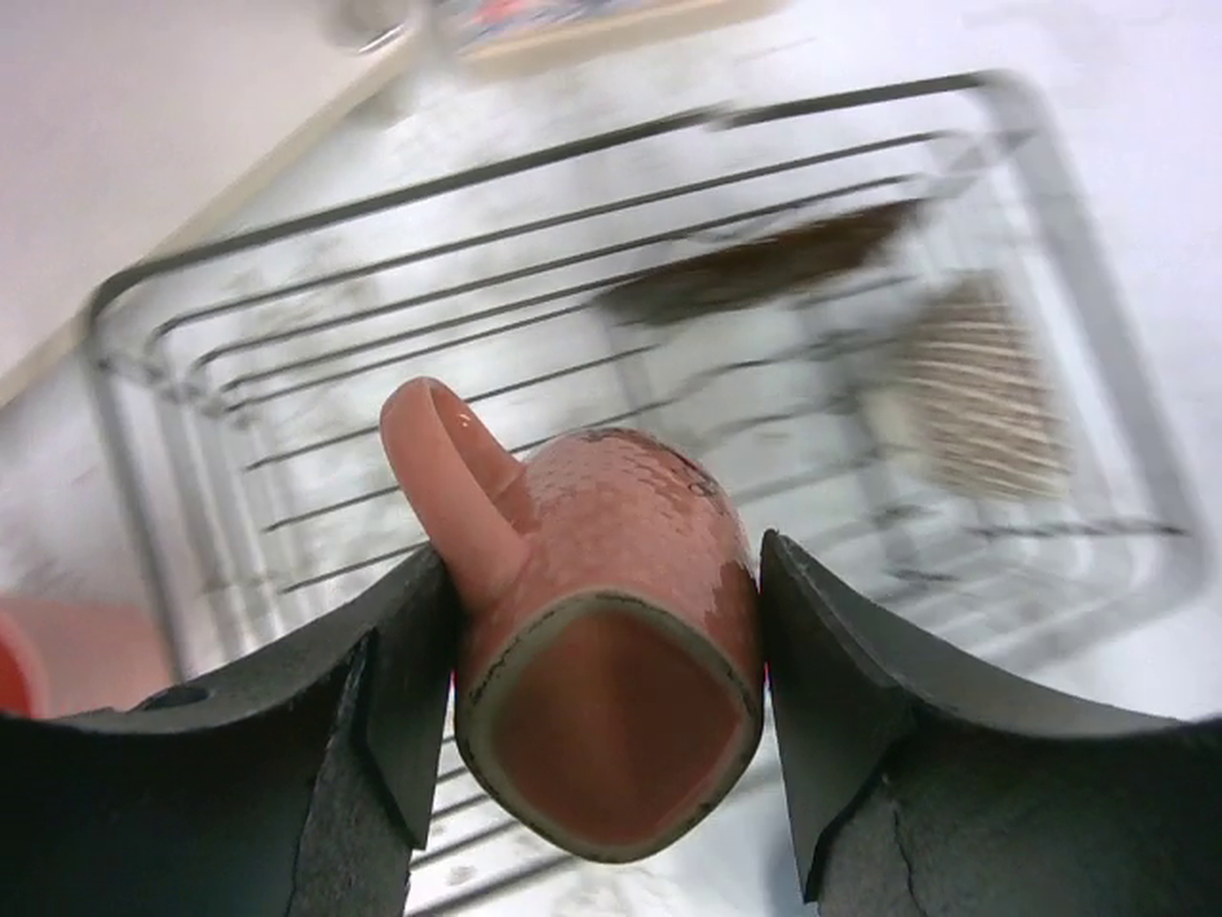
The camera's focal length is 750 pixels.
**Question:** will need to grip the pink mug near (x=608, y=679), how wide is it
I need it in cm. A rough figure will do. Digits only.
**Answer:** 5

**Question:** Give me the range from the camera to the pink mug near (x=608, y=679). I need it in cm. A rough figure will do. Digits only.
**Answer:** 11

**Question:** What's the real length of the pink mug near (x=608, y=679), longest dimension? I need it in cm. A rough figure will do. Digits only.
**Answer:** 8

